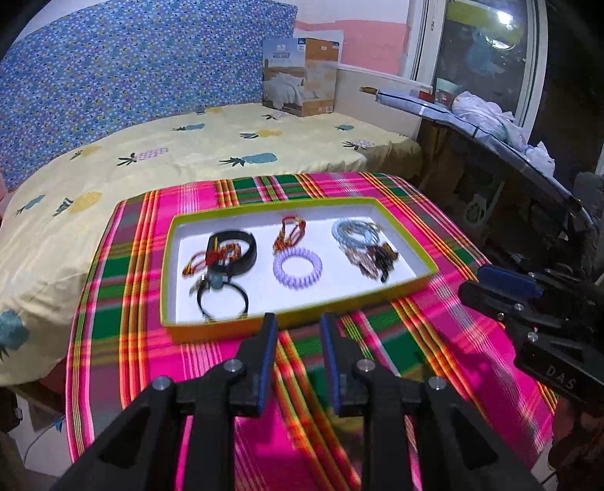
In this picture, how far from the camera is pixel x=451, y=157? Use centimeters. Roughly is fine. approximately 102 cm
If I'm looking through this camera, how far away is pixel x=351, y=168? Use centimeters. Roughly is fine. approximately 77 cm
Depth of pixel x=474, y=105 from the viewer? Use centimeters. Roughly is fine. approximately 50 cm
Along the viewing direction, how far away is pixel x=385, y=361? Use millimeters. approximately 184 mm
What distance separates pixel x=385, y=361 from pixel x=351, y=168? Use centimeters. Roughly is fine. approximately 69 cm
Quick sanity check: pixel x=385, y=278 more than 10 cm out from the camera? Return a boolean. true
